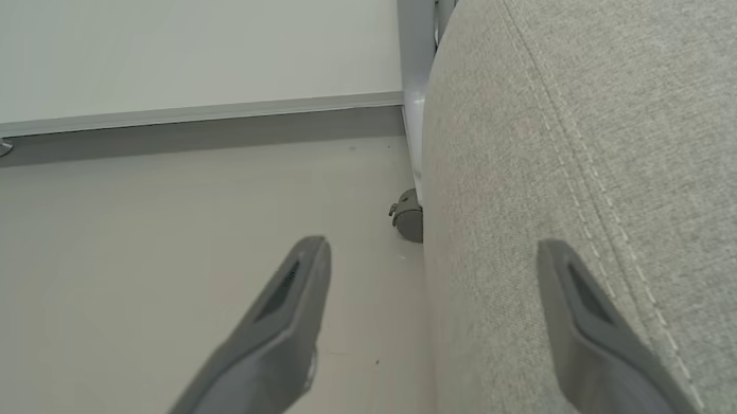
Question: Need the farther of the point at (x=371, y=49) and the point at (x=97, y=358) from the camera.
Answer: The point at (x=371, y=49).

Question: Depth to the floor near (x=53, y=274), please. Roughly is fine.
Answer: 23 in.

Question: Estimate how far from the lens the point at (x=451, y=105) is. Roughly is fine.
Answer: 11 in.

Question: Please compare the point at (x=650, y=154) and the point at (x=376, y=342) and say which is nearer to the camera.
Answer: The point at (x=650, y=154).

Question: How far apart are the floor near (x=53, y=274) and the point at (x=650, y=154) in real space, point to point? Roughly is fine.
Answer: 24 in.

